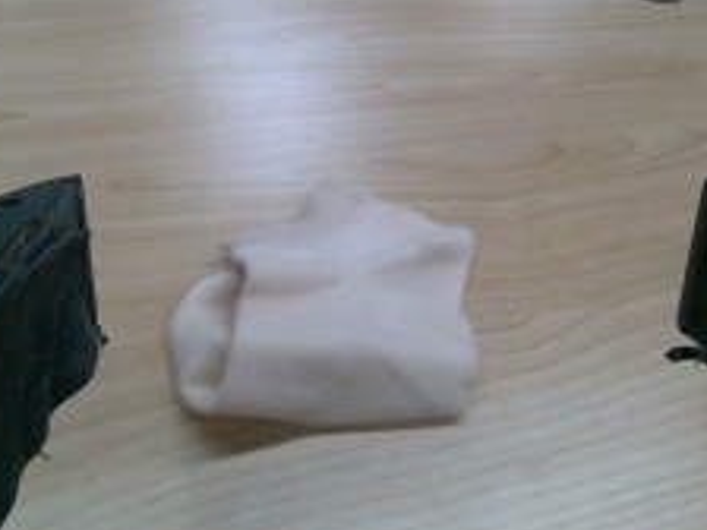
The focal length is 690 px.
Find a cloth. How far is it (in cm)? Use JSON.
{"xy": [320, 332], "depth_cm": 21.1}
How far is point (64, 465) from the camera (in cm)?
19.7
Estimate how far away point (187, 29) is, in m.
0.376
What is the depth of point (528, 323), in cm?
25.7
